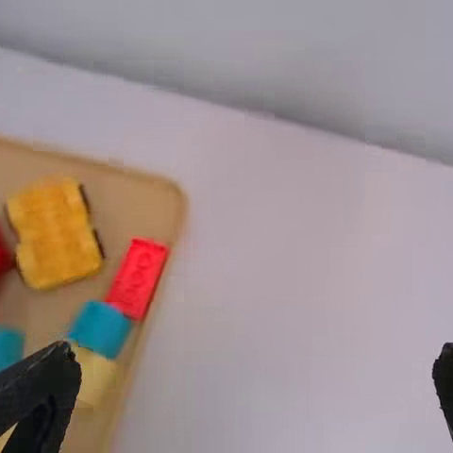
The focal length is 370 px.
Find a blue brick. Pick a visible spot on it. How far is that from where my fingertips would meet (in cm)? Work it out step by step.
Where the fingertips would meet: at (254, 363), depth ≈ 9.5 cm
Blue brick: at (101, 327), depth ≈ 26.9 cm
Forward = object depth - fingertip depth = 26.9 - 9.5 = 17.4 cm
Right of the fingertips ≈ -11.1 cm
Down from the fingertips ≈ 3.7 cm
Straight-line distance = √(forward² + right² + down²) = √(17.4² + (-11.1)² + 3.7²) = 21.0 cm
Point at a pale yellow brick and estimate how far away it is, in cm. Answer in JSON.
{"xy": [95, 378], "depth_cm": 26.6}
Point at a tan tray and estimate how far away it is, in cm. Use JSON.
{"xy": [179, 202], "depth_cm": 36.3}
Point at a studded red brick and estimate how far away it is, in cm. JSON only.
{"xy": [139, 276], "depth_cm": 30.9}
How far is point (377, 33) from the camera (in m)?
0.350
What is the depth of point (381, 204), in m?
0.400
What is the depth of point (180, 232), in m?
0.346
